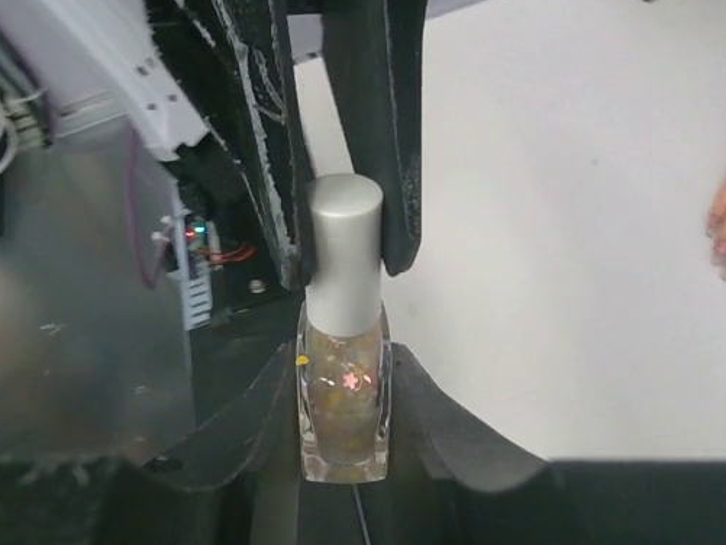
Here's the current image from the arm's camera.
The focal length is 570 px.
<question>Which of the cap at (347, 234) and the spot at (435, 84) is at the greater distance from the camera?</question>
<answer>spot at (435, 84)</answer>
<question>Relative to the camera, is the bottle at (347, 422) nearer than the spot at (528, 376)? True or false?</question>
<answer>true</answer>
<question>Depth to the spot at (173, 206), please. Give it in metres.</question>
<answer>0.645</answer>
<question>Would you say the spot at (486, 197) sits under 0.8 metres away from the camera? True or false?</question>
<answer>true</answer>
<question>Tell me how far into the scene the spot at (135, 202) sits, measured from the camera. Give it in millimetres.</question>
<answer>661</answer>
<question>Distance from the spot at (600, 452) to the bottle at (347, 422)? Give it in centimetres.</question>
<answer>37.4</answer>
